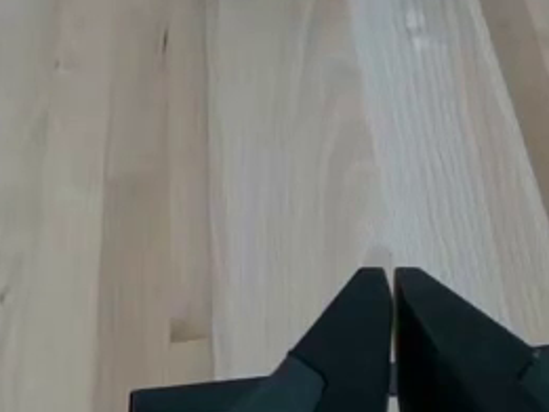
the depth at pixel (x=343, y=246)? 0.394 m
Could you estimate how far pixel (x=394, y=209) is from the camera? 0.402 m
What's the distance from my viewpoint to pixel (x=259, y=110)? 0.453 m
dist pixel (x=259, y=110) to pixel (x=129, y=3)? 0.207 m
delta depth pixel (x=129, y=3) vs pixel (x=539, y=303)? 0.226 m
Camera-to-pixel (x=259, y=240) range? 0.404 m
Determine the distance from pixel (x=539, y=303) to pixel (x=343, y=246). 0.112 m
